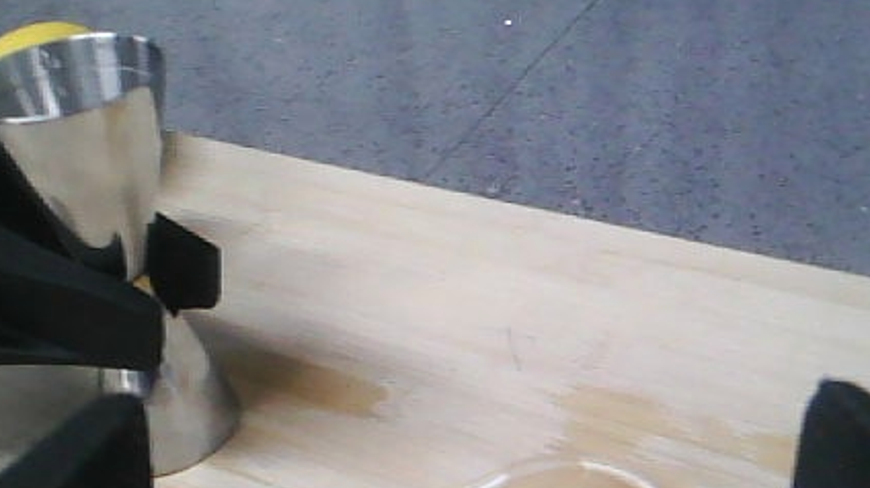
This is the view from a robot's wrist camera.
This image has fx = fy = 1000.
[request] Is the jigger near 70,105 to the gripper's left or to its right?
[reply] Left.
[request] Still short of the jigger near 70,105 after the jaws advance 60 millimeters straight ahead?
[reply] Yep.
